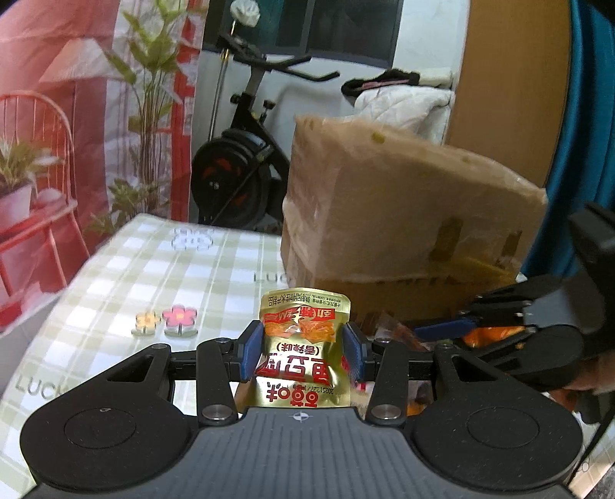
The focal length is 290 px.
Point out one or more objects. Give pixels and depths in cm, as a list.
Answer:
- gold packet [303,349]: 14.4 cm

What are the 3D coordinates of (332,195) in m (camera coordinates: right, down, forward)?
(0.023, -0.052, 0.225)

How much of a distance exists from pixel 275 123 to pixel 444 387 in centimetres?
154.3

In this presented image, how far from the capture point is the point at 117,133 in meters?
0.685

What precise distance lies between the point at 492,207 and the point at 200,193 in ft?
4.539

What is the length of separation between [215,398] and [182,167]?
3.694 feet

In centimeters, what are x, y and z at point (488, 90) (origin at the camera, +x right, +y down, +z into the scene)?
(47.1, -43.5, 52.3)

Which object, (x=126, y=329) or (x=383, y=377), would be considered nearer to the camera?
(x=383, y=377)

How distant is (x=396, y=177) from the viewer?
0.218 meters

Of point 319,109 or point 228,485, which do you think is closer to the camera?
point 228,485

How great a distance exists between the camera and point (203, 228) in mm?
518

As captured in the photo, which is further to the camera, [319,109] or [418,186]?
[319,109]

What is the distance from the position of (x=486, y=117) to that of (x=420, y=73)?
1.176 ft

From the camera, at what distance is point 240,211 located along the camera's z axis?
1.346 meters

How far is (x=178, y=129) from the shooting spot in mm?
918

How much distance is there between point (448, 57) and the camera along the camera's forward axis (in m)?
0.899

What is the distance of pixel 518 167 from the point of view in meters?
0.573

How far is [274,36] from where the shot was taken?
1283mm
